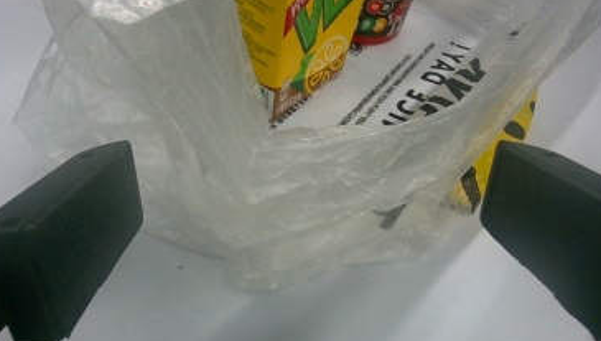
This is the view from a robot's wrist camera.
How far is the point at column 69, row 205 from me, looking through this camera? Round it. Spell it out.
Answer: six centimetres
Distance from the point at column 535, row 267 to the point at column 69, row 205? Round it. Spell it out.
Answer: nine centimetres
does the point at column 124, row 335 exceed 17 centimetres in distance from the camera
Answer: nope
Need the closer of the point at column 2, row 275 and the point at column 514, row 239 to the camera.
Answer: the point at column 2, row 275
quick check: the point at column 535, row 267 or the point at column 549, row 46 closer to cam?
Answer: the point at column 535, row 267
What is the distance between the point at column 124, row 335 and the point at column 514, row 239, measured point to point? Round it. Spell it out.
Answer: thirteen centimetres
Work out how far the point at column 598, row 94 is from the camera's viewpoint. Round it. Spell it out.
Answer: twenty-five centimetres
